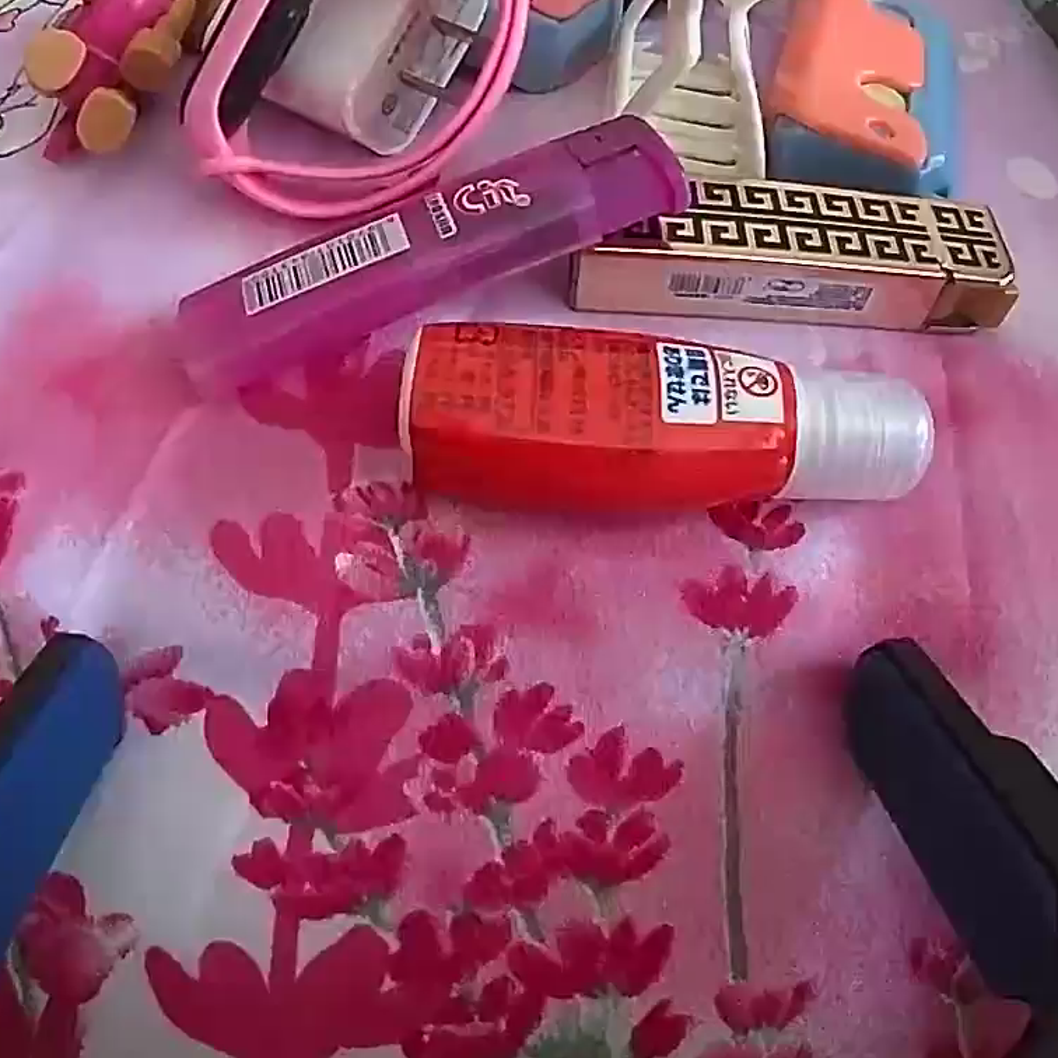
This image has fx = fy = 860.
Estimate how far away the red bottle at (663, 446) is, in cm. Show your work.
Actual size ~ 2.3 cm
Endpoints: (660, 512), (669, 338)
Size in pixels = sqrt((669 - 660)**2 + (512 - 338)**2) = 174 px
Depth = focal length * actual size / size in pixels = 860 * 2.3 / 174 = 11.4 cm
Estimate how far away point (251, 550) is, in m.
0.114
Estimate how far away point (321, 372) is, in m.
0.131
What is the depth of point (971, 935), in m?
0.063
